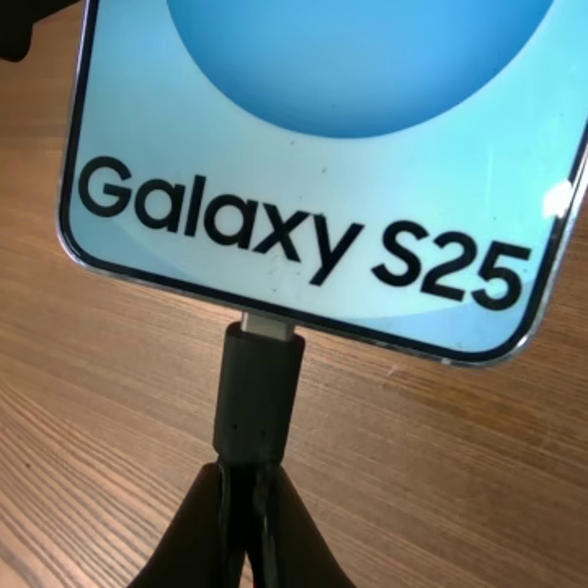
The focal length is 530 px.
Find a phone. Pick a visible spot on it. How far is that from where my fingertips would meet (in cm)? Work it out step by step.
Where the fingertips would meet: pixel (243, 487), depth ≈ 9.5 cm
Phone: pixel (332, 154), depth ≈ 7.1 cm
Ahead = object depth − fingertip depth = 7.1 − 9.5 = -2.4 cm
Right of the fingertips ≈ 1.2 cm
Down from the fingertips ≈ -5.3 cm
Total distance = √(ahead² + right² + down²) = √((-2.4)² + 1.2² + (-5.3)²) = 5.9 cm
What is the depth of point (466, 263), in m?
0.068
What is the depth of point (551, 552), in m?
0.263
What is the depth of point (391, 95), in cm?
6.9
